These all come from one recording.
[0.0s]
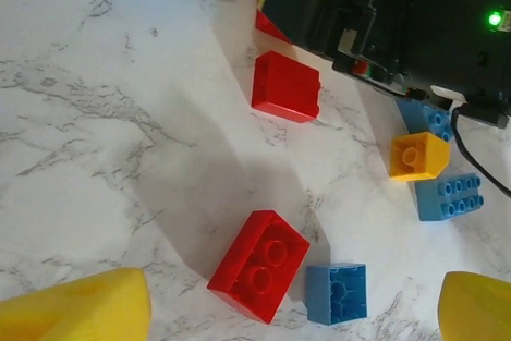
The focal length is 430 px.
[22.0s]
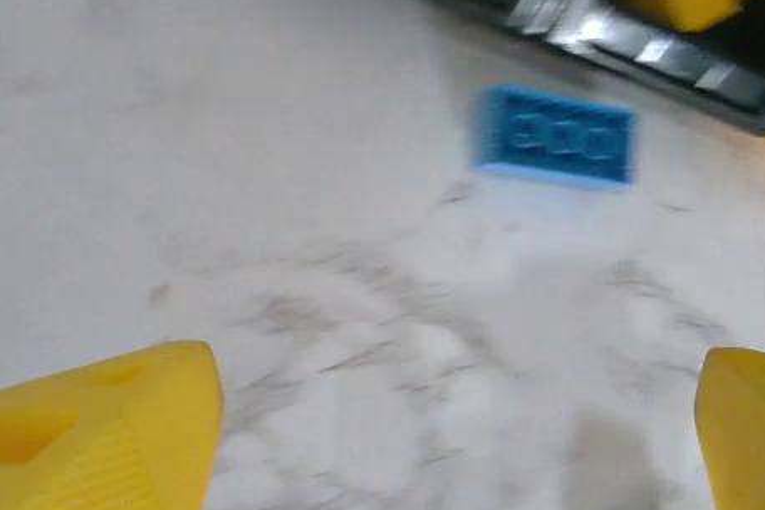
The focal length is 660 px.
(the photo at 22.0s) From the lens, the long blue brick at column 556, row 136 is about twenty-six centimetres away.
